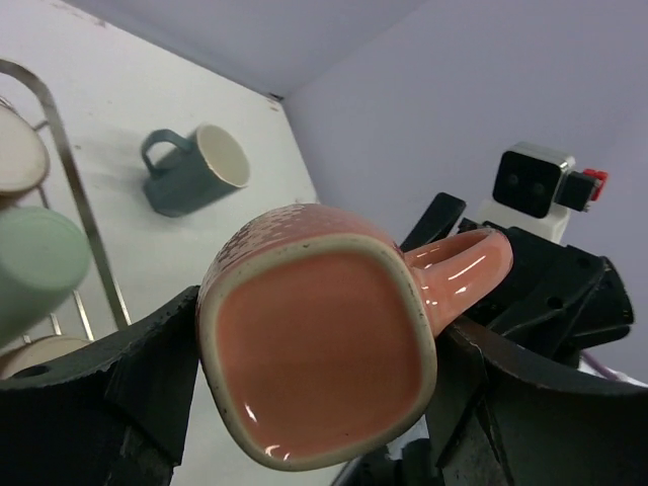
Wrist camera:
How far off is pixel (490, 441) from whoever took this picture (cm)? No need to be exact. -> 8 cm.
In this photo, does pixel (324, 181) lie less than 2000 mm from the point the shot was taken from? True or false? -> True.
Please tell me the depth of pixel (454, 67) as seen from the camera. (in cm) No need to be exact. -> 80 cm.
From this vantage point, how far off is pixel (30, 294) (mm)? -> 211 mm.
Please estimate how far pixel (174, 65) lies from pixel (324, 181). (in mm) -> 413 mm.
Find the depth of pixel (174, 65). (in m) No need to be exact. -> 0.63 m.
